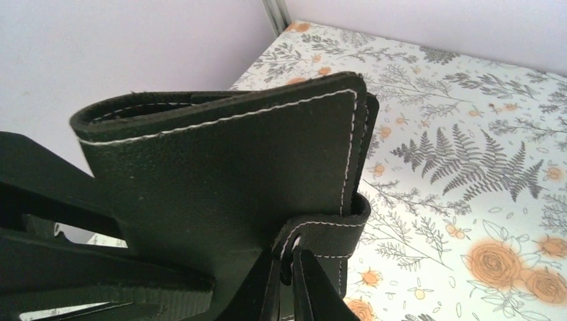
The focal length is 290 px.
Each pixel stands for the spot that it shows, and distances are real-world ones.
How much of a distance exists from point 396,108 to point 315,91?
37.8 centimetres

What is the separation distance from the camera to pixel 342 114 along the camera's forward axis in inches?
2.78

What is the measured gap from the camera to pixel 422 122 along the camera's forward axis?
1.254ft

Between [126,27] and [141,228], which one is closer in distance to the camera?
[141,228]

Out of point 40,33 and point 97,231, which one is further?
point 40,33

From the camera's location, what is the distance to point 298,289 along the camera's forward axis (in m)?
0.070

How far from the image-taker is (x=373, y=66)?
460mm

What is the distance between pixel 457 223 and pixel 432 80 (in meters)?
0.212

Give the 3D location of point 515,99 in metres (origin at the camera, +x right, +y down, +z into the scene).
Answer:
(0.290, -0.080, 0.358)

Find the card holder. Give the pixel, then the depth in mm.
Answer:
[221,174], 71 mm

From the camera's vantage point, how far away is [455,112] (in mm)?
375

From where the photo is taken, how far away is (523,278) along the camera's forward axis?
0.267 meters

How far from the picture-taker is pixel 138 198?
0.068 metres

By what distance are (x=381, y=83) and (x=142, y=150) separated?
43.4 cm

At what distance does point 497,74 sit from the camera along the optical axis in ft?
1.258

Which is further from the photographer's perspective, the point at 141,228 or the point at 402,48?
the point at 402,48

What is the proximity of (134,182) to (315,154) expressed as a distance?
4.4cm

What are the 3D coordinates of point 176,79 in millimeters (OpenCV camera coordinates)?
(-189, -147, 501)
